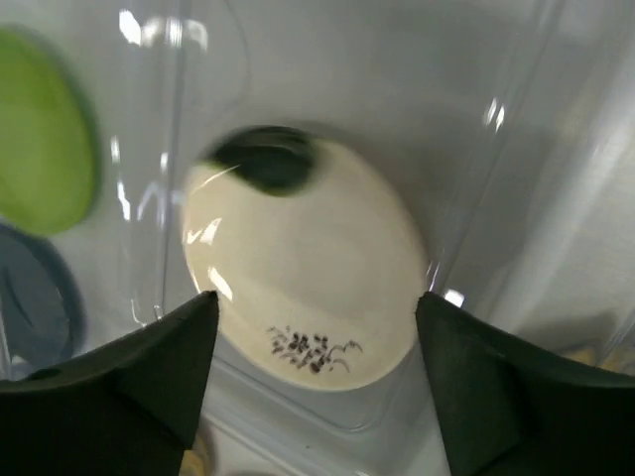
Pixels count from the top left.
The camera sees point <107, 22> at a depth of 24.1 cm.
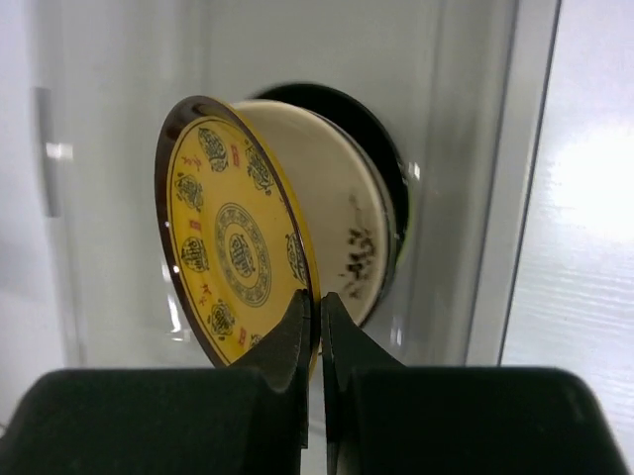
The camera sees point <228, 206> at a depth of 19.1 cm.
